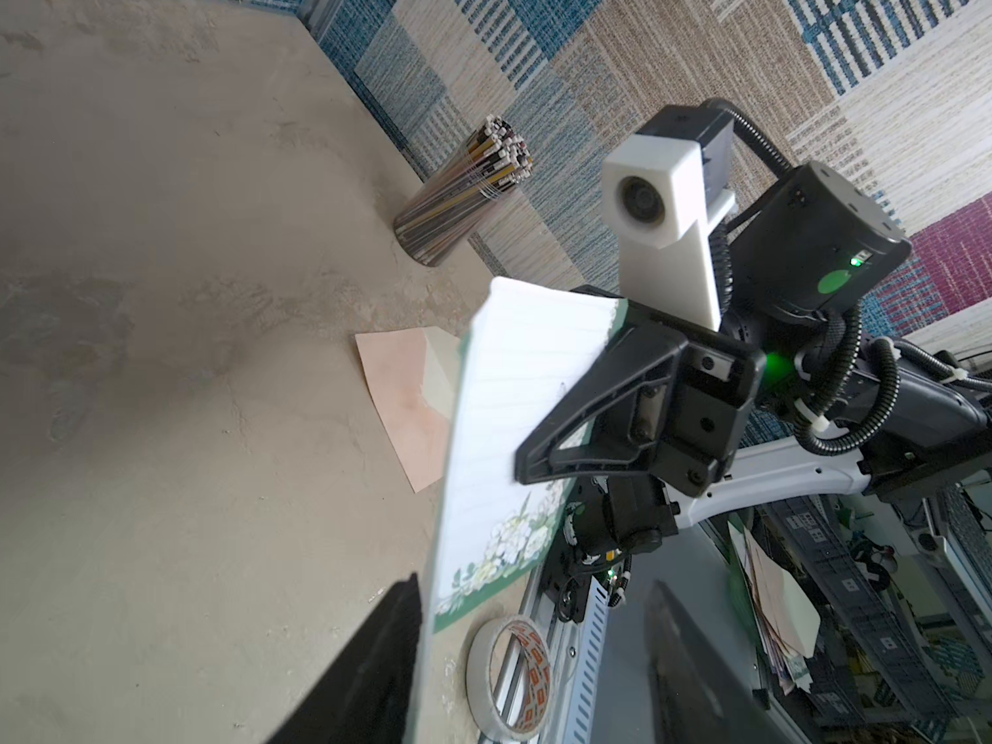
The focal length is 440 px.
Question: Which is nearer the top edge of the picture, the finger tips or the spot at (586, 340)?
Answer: The spot at (586, 340).

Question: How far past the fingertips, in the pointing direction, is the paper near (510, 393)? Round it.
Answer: 3 in.

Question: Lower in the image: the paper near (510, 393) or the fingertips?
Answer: The fingertips.

